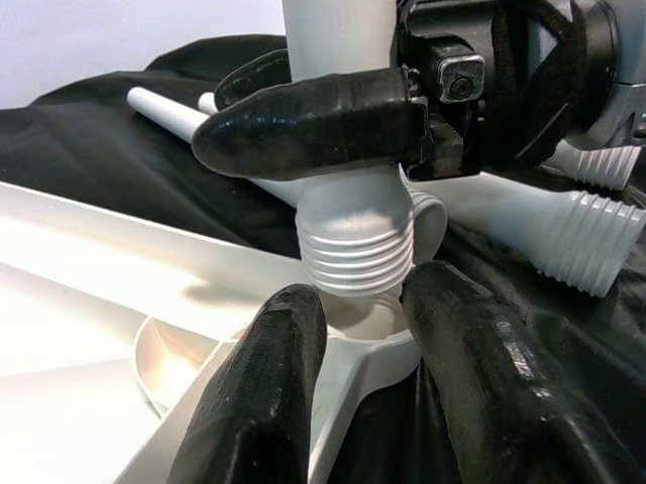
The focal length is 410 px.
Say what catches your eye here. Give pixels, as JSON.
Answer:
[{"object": "socket", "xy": [368, 332]}]

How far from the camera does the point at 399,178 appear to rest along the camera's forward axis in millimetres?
124

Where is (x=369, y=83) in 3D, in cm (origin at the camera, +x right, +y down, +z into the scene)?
(1.0, -3.8, 9.9)

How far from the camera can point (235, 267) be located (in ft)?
0.666

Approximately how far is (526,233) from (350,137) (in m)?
0.162

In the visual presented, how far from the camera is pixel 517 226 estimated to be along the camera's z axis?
0.749ft

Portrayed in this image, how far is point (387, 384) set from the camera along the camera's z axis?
0.627 feet

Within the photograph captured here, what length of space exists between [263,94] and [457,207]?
181mm

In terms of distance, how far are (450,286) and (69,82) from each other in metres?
0.672

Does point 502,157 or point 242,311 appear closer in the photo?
point 502,157

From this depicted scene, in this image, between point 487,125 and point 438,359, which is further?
point 487,125

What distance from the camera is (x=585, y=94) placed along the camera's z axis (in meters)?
0.120

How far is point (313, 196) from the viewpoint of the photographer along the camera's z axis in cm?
12.2

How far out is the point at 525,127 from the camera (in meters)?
0.123

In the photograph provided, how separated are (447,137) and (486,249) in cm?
16.0

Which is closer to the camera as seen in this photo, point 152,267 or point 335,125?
point 335,125

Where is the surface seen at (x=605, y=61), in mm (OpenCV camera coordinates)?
(82, -53, 120)

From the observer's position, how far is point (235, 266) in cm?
20.3
